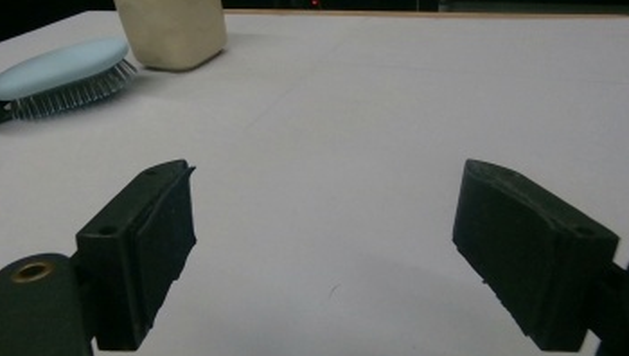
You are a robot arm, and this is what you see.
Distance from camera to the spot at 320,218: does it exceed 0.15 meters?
yep
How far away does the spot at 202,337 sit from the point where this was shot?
14.5 centimeters
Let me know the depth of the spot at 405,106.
28.2 centimeters
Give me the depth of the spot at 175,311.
15.5 centimeters
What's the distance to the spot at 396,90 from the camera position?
30.3 centimeters
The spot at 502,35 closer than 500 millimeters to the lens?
yep
